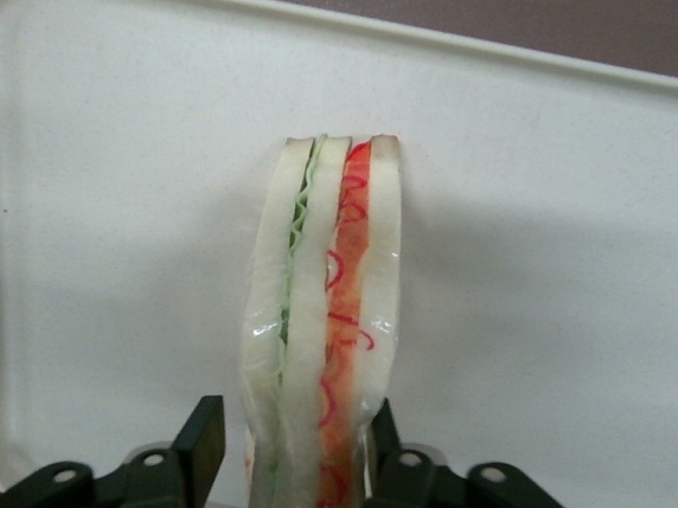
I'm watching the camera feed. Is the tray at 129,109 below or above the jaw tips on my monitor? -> In the shot, the tray at 129,109 is above the jaw tips.
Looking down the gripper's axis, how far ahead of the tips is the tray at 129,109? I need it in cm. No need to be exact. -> Close to 5 centimeters.
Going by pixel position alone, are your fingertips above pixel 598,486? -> Yes.
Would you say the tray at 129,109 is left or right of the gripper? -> Left.
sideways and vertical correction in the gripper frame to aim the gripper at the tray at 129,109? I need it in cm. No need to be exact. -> You'd move 7 centimeters left and 11 centimeters up.
